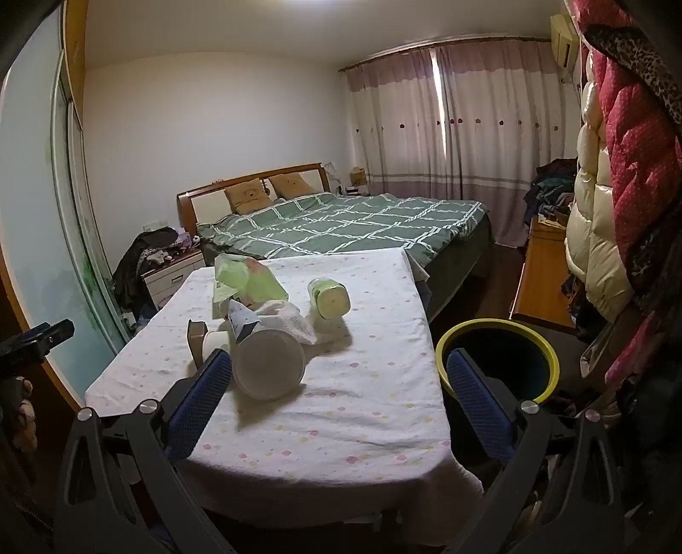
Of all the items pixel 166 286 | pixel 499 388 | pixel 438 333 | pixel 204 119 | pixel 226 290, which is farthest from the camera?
pixel 204 119

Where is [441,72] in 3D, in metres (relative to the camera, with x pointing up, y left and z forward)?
(2.492, -1.243, 2.244)

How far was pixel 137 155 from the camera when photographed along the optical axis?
1.71 meters

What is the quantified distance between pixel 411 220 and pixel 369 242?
507 millimetres

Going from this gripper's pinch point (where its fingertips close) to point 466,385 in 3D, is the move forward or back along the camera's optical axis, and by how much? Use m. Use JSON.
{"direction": "back", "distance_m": 0.038}

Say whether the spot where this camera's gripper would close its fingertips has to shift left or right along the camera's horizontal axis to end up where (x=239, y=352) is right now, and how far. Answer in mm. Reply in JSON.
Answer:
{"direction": "left", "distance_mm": 116}

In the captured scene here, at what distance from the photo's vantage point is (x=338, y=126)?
132.52 inches

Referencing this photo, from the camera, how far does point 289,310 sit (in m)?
0.39

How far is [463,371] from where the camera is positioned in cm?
9.6

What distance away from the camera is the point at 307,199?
2.71 m

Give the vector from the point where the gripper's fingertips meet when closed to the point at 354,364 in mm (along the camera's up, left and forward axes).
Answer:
(-82, -21, 223)

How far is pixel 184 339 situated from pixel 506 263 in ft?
9.20

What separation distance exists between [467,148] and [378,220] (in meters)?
1.81

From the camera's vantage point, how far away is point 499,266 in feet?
7.49

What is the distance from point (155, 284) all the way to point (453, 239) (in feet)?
7.27

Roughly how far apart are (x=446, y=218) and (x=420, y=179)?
1720 mm

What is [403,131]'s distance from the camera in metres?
2.97

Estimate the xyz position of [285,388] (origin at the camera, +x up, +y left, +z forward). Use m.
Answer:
(-0.138, 0.067, 0.309)

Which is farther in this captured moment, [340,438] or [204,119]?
[204,119]

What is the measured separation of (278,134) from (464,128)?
7.306ft

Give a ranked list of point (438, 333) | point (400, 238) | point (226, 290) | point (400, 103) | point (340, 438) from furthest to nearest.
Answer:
1. point (400, 103)
2. point (438, 333)
3. point (400, 238)
4. point (226, 290)
5. point (340, 438)

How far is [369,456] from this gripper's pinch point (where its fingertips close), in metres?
0.17

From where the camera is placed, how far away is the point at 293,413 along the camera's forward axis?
28.3 centimetres

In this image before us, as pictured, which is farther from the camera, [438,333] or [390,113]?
[390,113]

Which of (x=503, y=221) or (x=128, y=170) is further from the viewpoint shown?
(x=503, y=221)

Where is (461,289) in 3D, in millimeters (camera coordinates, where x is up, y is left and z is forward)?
(-82, -1029, 2025)

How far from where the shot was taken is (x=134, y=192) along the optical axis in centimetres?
179.7
